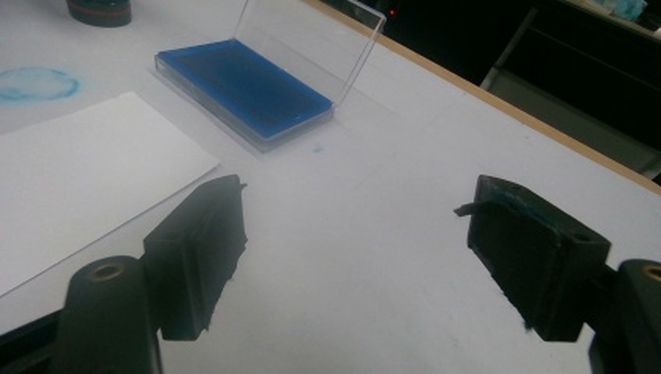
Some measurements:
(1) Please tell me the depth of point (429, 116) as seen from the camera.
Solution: approx. 369 mm
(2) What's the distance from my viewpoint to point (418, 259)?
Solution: approx. 222 mm
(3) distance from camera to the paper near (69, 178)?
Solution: approx. 196 mm
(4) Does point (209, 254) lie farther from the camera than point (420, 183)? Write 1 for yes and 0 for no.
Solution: 0
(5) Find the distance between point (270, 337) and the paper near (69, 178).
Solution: approx. 149 mm
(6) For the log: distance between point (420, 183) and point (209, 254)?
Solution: approx. 231 mm
